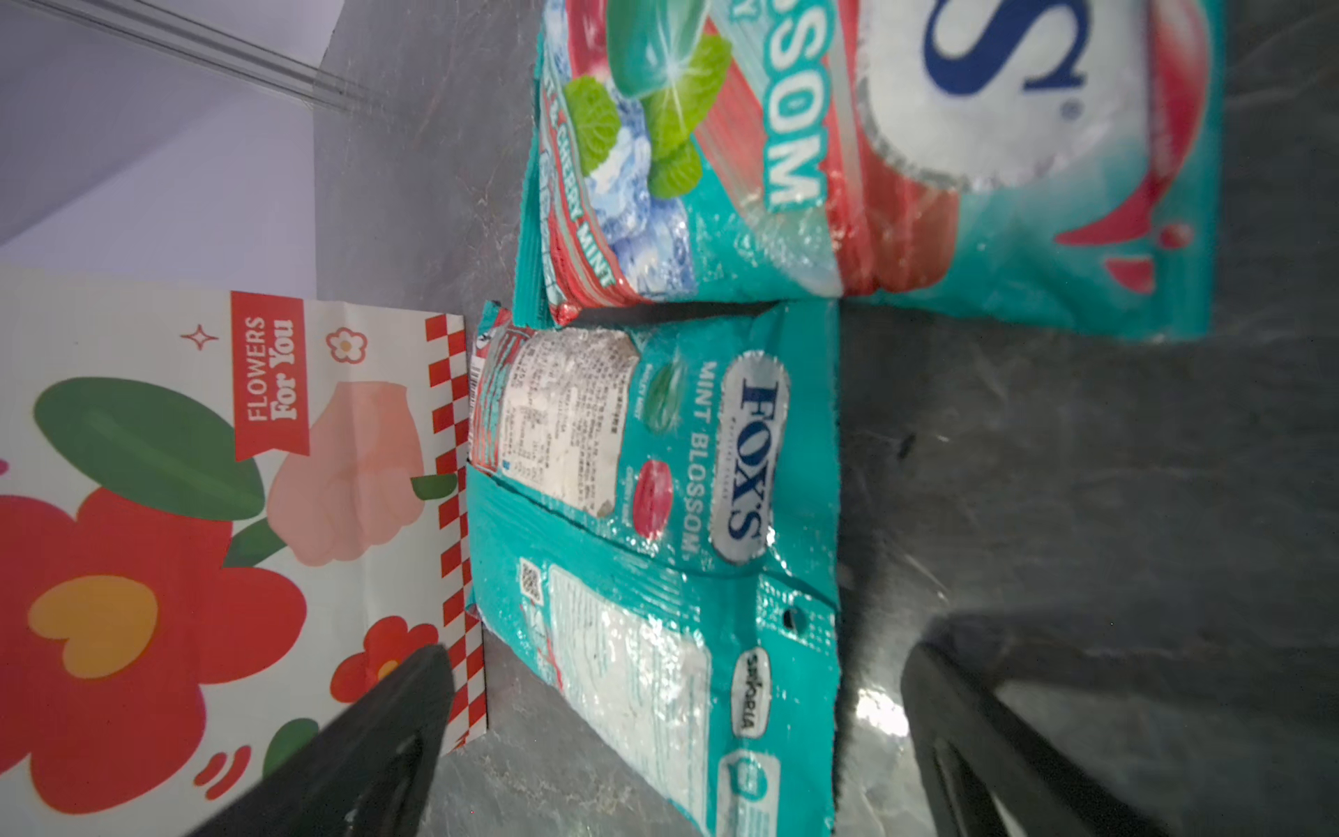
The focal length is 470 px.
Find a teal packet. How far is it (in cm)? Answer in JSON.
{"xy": [653, 478], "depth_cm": 11.2}
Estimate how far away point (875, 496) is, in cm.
10.2
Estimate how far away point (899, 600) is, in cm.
9.9
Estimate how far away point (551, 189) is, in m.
0.127
